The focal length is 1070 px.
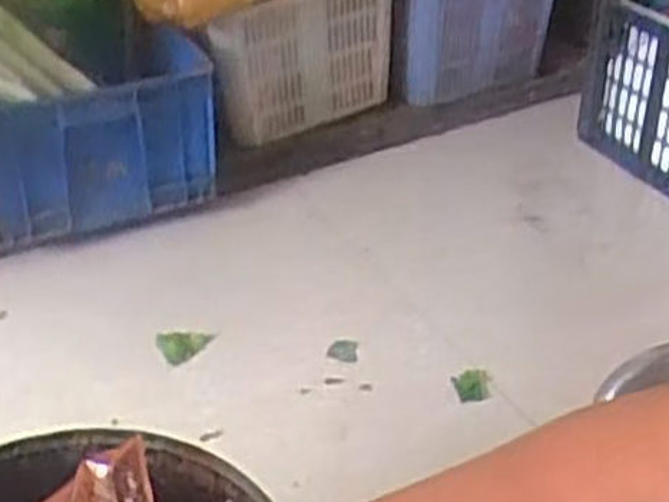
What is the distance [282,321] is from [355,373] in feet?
0.425

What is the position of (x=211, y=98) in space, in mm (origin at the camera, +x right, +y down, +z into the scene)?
(-178, -221, 1563)

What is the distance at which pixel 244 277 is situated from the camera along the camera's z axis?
59.50 inches

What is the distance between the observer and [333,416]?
127.8cm

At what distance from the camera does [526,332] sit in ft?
4.826

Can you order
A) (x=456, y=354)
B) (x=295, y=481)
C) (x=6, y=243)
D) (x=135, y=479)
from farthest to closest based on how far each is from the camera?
(x=6, y=243) > (x=456, y=354) > (x=295, y=481) > (x=135, y=479)

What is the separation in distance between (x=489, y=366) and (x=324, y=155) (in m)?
0.629

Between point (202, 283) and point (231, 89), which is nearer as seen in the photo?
point (202, 283)

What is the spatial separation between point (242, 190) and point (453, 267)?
1.260 ft

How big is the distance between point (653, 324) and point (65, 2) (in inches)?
37.73

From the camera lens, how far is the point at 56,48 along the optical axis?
153.0 cm

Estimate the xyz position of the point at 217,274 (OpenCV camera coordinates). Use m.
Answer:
(-0.163, 0.033, 1.506)

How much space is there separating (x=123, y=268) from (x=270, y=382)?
31.9 cm

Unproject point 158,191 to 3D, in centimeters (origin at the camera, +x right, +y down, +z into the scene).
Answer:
(-25.3, -8.6, 156.1)

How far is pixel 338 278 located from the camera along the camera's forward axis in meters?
1.447

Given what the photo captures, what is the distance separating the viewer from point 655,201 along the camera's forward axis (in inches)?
65.17

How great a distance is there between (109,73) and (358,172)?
1.406 ft

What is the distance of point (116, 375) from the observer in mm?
1386

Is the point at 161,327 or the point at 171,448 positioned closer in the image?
the point at 171,448

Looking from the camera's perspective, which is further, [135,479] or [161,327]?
[161,327]

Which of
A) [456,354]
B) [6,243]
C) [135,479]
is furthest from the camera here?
[6,243]

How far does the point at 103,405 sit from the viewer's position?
1370mm

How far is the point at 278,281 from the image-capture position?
1.462 metres
